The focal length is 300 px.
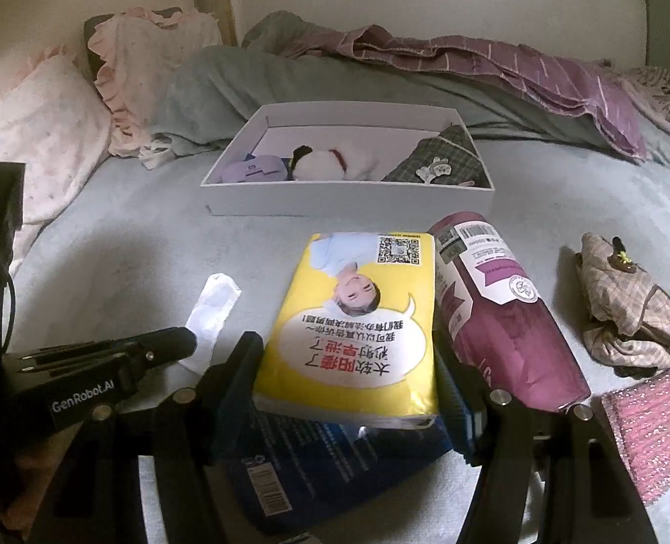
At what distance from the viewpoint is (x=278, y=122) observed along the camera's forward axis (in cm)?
38.9

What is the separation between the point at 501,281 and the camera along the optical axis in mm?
134

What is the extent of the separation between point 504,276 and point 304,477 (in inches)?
5.45

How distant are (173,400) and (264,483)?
84 millimetres

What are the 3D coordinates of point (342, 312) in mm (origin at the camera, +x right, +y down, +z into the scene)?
(3, 16, 121)

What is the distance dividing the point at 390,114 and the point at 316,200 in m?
0.20

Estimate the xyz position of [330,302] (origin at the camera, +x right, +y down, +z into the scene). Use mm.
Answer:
(-2, 13, 126)

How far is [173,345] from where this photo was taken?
0.15 m

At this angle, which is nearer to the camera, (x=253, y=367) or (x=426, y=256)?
(x=253, y=367)

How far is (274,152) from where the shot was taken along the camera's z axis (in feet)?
1.15

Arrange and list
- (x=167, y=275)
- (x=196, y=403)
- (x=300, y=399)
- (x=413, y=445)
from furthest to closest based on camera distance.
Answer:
(x=167, y=275)
(x=413, y=445)
(x=300, y=399)
(x=196, y=403)

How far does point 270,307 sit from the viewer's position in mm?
199

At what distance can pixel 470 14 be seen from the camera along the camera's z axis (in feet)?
2.44

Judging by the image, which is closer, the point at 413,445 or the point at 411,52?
the point at 413,445

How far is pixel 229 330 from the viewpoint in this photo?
0.616 ft

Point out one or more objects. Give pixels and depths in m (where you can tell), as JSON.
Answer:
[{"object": "grey plaid cloth", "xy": [448, 153], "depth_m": 0.240}, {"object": "black ear", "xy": [300, 154], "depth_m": 0.272}, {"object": "bed", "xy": [123, 251], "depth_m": 0.265}, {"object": "dark blue packet", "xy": [324, 467], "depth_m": 0.124}, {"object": "rumpled grey-green blanket", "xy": [226, 83], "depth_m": 0.369}, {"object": "crumpled beige checked cloth", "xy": [630, 309]}]

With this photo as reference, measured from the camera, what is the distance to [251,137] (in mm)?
349

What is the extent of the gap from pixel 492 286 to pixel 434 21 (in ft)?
3.93
